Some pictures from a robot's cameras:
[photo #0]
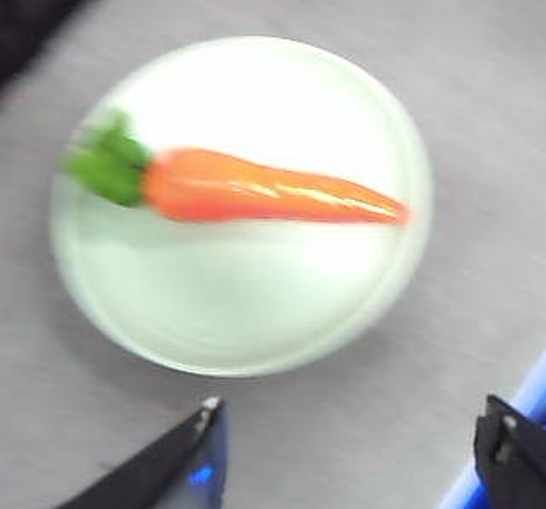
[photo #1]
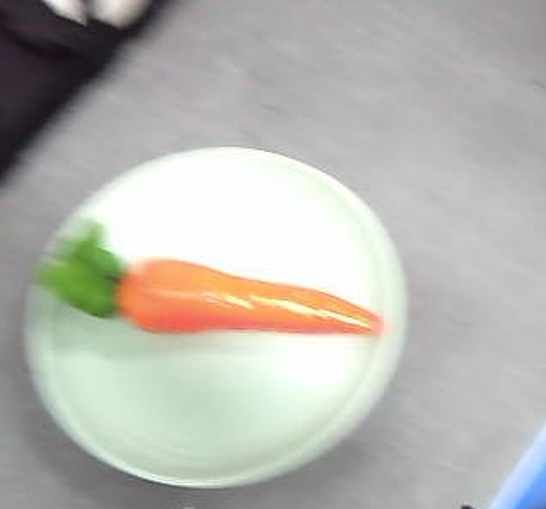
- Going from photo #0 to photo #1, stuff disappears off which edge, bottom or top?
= bottom
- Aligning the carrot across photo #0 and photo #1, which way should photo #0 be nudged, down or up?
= down
